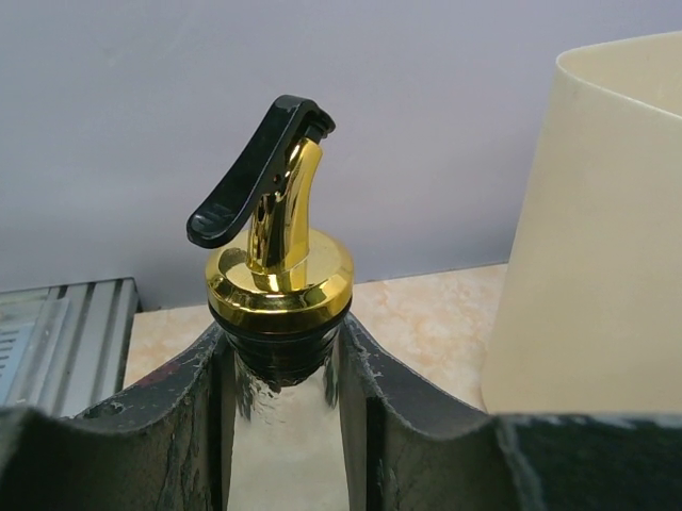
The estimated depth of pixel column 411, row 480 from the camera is 57 mm.
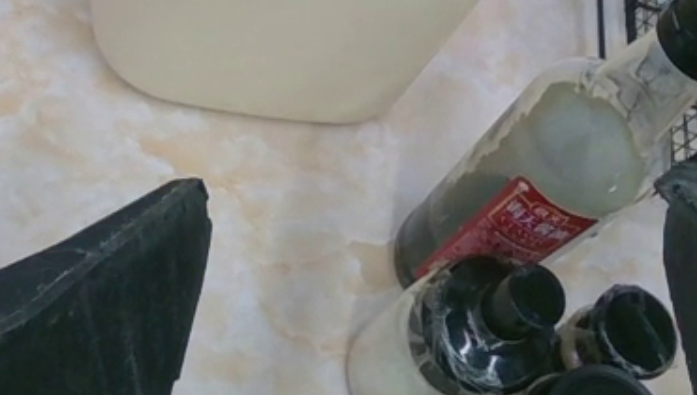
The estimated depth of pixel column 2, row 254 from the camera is 399 mm.
